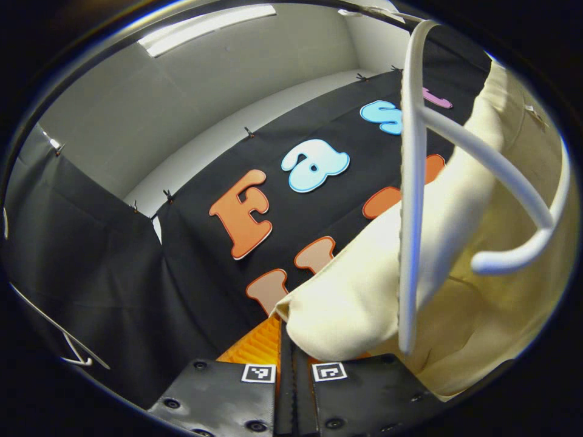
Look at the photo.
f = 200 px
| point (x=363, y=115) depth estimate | 26.3 inches. |
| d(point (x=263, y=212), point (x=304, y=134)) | 16.6 inches. |
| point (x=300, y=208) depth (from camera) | 24.1 inches. |
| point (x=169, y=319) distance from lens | 21.1 inches. |
